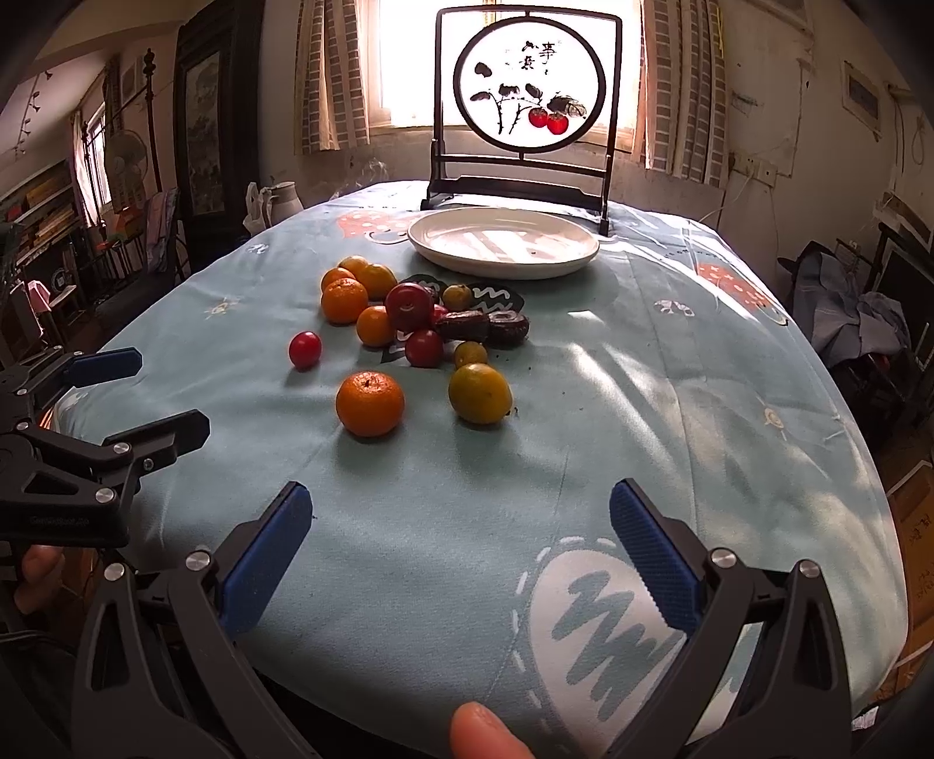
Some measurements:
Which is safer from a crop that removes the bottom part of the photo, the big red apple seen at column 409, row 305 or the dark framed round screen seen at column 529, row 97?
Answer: the dark framed round screen
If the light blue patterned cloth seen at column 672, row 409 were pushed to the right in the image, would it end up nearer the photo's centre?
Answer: no
